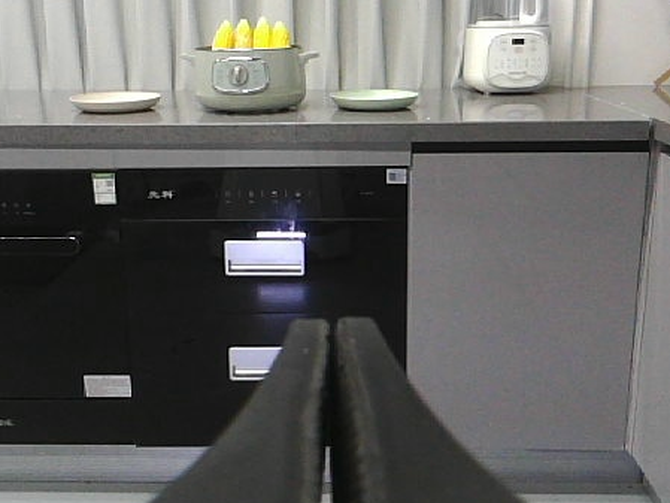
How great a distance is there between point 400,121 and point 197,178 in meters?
0.420

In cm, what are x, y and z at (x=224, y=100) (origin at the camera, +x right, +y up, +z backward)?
(-22.9, 31.3, -152.4)

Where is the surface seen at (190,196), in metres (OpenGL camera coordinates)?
(-0.291, 0.111, -1.493)

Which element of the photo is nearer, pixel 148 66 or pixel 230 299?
pixel 230 299

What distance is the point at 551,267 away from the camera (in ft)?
4.977

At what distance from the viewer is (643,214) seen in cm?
147.1

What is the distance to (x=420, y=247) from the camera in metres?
1.510

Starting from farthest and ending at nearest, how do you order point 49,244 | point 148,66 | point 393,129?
point 148,66, point 49,244, point 393,129

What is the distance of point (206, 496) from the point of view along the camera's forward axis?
7.2 cm

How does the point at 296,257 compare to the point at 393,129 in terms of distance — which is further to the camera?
the point at 296,257

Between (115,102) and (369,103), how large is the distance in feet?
1.765

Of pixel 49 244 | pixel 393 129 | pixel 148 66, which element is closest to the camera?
pixel 393 129

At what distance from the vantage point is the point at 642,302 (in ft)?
4.987

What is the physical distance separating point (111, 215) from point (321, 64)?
786 mm

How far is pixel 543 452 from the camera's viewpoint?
1.665 metres

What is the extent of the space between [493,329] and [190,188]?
68.7 centimetres

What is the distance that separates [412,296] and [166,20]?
3.480 ft

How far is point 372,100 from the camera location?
5.089 feet

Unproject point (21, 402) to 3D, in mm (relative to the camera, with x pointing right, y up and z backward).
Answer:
(-677, -324, -1653)

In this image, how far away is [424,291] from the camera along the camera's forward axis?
5.062 ft

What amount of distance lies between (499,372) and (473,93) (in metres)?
0.712

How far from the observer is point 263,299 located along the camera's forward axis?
1.564m

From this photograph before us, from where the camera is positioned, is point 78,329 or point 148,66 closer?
point 78,329
